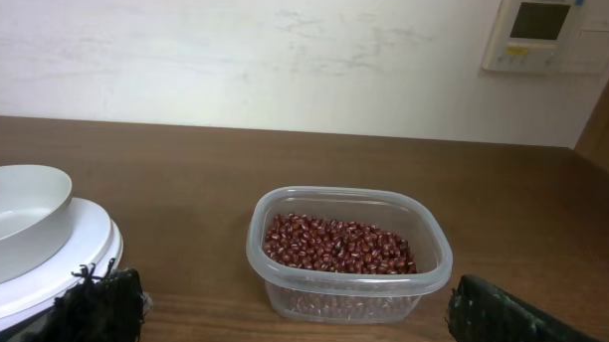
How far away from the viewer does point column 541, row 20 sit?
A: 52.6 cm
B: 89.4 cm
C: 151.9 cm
A

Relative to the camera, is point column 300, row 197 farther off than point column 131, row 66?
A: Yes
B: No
B

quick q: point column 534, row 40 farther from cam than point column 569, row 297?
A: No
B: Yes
B

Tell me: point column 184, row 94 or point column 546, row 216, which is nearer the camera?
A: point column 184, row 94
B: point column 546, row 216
B

